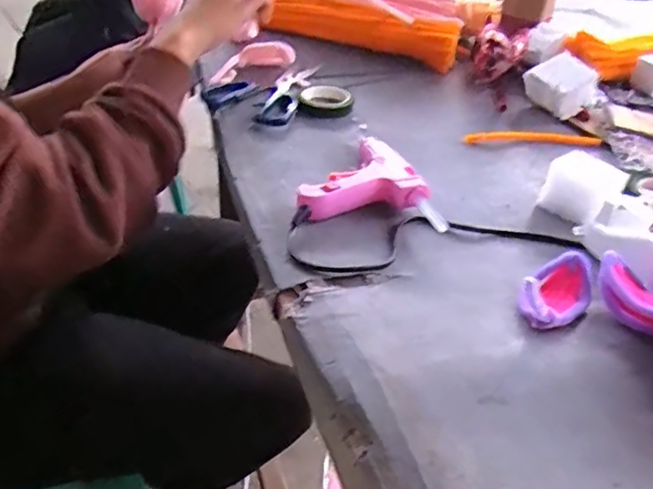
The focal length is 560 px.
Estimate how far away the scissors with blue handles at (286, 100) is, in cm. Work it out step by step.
Edge pixels: (254, 120), (320, 65)
Physical size ~ 9.6 cm
Apparent size = sqrt((320 - 254)**2 + (120 - 65)**2) = 86 px
Distance from the camera = focal length * physical size / apparent size = 560 * 9.6 / 86 = 62.5 cm
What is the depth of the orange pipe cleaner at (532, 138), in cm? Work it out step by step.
Edge pixels: (463, 136), (601, 140)
Physical size ~ 14.4 cm
Apparent size = sqrt((601 - 463)**2 + (140 - 136)**2) = 138 px
Distance from the camera = focal length * physical size / apparent size = 560 * 14.4 / 138 = 58.4 cm
